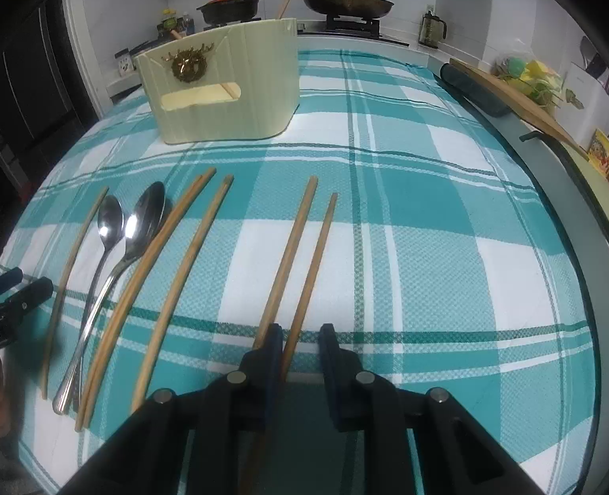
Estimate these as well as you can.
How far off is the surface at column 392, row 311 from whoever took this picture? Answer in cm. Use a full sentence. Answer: The camera sees the surface at column 392, row 311 at a depth of 12.7 centimetres.
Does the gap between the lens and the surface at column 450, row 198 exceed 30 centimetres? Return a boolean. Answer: False
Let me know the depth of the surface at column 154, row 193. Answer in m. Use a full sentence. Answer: Looking through the camera, the surface at column 154, row 193 is about 0.157 metres away.
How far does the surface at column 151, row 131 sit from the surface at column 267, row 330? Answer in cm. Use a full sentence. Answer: As the crow flies, the surface at column 267, row 330 to the surface at column 151, row 131 is 33.4 centimetres.
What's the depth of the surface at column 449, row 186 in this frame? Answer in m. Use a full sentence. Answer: The z-distance from the camera to the surface at column 449, row 186 is 0.187 metres.
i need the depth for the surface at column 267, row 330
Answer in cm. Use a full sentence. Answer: The surface at column 267, row 330 sits 11.6 centimetres from the camera.
